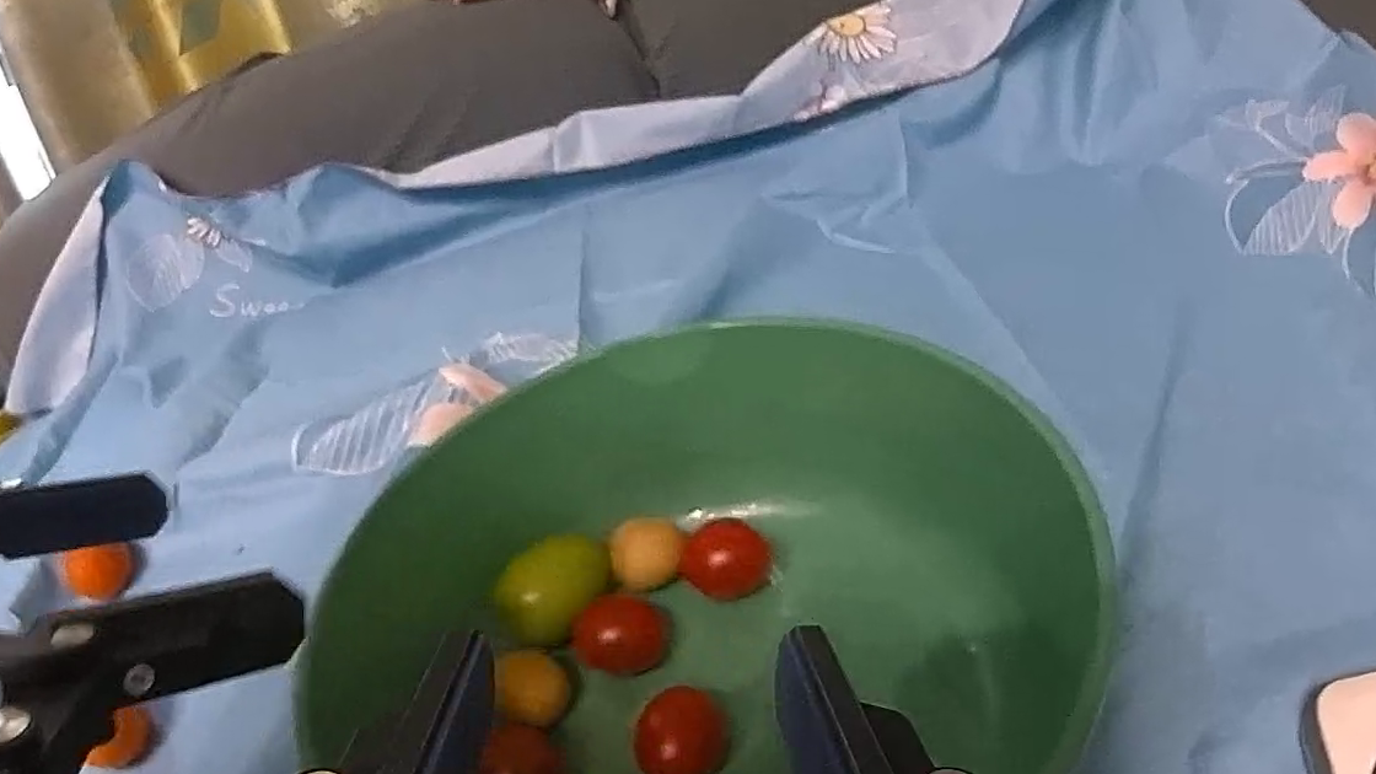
**Question:** With respect to the green bowl @ (953, 468), is the green fruit @ (551, 587) on the right or the left as seen in the photo?
**Answer:** left

**Question:** Quick check: is the green fruit @ (551, 587) more than 0.6 in wide? Return a boolean.
**Answer:** true

**Question:** From the green fruit @ (551, 587), is the green bowl @ (953, 468) down or up in the frame?
**Answer:** up

